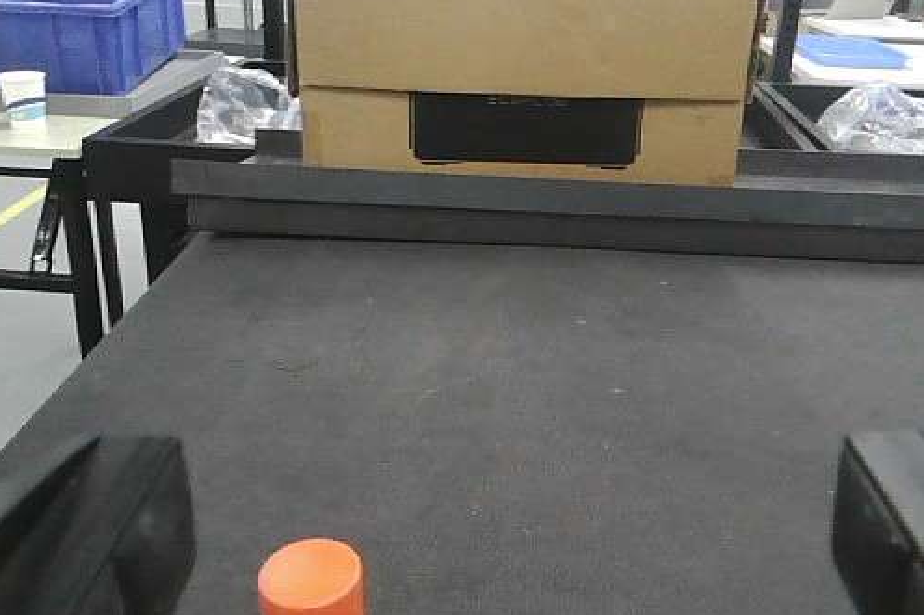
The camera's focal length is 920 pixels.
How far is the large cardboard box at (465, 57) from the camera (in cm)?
91.4
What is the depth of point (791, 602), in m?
0.511
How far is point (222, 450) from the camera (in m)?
0.619
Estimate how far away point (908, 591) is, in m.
0.086
